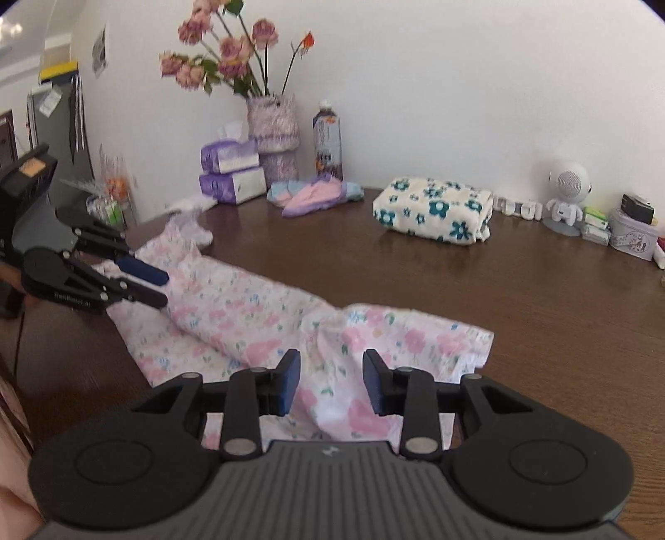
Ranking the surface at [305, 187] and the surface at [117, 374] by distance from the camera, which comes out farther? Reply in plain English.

The surface at [305, 187] lies farther out.

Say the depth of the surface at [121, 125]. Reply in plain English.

It's 137.9 cm away.

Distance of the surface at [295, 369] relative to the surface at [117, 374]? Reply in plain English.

Approximately 22.9 cm.

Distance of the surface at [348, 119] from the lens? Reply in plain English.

It's roughly 66.7 cm from the lens.

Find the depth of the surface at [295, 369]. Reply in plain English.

11.6 cm, roughly.

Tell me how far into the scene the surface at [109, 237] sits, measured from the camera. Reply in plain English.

Around 25.3 cm.

